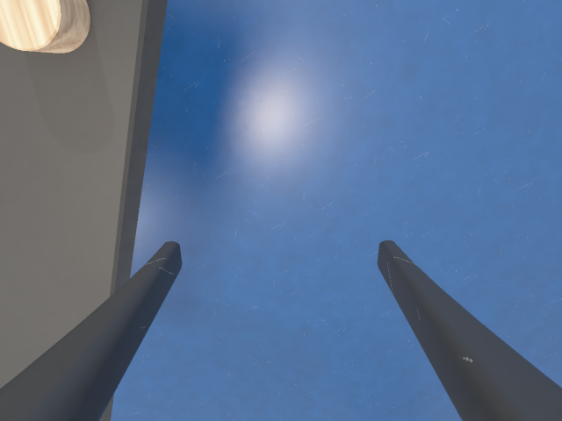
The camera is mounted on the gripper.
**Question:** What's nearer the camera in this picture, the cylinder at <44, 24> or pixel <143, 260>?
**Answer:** Weighing the cylinder at <44, 24> against pixel <143, 260> for camera distance, the nearer is the cylinder at <44, 24>.

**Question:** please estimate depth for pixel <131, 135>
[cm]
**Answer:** The image puts pixel <131, 135> at a depth of 18.1cm.

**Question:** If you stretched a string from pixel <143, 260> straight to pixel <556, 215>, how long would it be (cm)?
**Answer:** A straight line from pixel <143, 260> to pixel <556, 215> would be 139.0cm long.

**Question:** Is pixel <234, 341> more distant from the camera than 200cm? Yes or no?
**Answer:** No.

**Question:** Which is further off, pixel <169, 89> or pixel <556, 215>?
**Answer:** Between pixel <556, 215> and pixel <169, 89>, the one that lies farther from the camera is pixel <556, 215>.

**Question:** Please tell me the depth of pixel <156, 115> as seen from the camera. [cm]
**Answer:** The camera is separated from pixel <156, 115> by 97.3cm.

